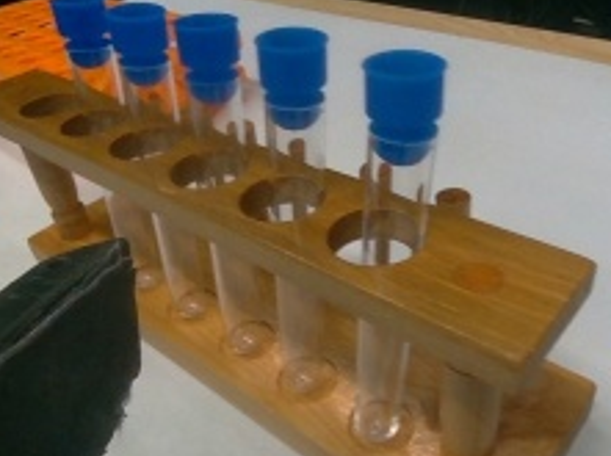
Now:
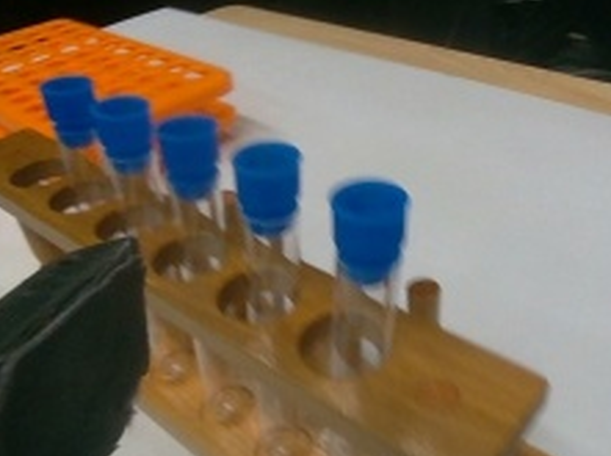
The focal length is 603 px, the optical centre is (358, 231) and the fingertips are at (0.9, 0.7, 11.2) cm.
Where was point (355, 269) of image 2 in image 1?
[390, 140]
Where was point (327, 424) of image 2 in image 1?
[360, 313]
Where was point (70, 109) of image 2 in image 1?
[82, 22]
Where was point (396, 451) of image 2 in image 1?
[436, 328]
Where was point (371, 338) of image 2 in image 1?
[402, 237]
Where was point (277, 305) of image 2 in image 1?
[301, 213]
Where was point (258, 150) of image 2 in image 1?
[282, 32]
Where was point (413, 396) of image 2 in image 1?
[452, 279]
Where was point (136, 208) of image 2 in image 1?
[152, 130]
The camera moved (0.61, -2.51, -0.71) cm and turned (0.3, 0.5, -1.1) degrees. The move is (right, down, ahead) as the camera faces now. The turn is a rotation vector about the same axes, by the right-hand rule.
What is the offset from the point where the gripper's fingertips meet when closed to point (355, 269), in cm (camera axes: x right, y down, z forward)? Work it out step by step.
Match in image 1: (390, 140)
Lens distortion: small
With the camera's turn undone = (390, 140) rotated by (-0.3, -0.5, 1.1) degrees = (386, 144)
Shift in y = 144 − 269 = -125 px
Pixels from centre = 144 − 231 = -87 px
Depth = (focal length × move down − pixels from centre × move ahead) / shift = (603 × (-2.51) − (-87) × (-0.71)) / (-125) = (-1513.53 − 61.77) / (-125) = -1575.3 / (-125) = 12.6 cm
Right of the camera = (x − centre x) × depth / focal length = (355 − 358) × 12.6 / 603 = -0.1 cm
Down from the camera = (y − centre y) × depth / focal length = (269 − 231) × 12.6 / 603 = 0.8 cm
Offset = (right, down, depth) − fingertips = (-0.1, 0.8, 12.6) − (0.9, 0.7, 11.2) = (-1.0, 0.1, 1.4) cm
Between the fingers? maybe
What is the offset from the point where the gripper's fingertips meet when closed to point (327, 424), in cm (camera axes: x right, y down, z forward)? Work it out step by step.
Match in image 1: (360, 313)
Lens distortion: small
With the camera's turn undone = (360, 313) rotated by (-0.3, -0.5, 1.1) degrees = (353, 316)
Shift in y = 316 − 424 = -108 px
Pixels from centre = 316 − 231 = 85 px
Depth = (focal length × move down − pixels from centre × move ahead) / shift = (603 × (-2.51) − 85 × (-0.71)) / (-108) = (-1513.53 − (-60.35)) / (-108) = -1453.18 / (-108) = 13.5 cm
Right of the camera = (x − centre x) × depth / focal length = (327 − 358) × 13.5 / 603 = -0.7 cm
Down from the camera = (y − centre y) × depth / focal length = (424 − 231) × 13.5 / 603 = 4.3 cm
Offset = (right, down, depth) − fingertips = (-0.7, 4.3, 13.5) − (0.9, 0.7, 11.2) = (-1.6, 3.6, 2.3) cm
Between the fingers? no
